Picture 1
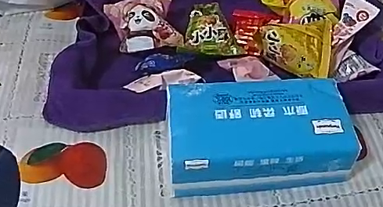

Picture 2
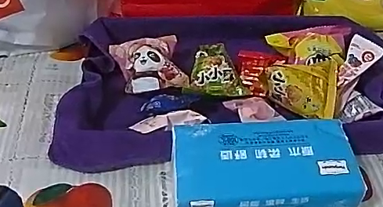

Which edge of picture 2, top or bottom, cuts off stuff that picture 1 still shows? bottom
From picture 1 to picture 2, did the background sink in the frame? yes
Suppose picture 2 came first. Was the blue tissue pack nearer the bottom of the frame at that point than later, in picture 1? yes
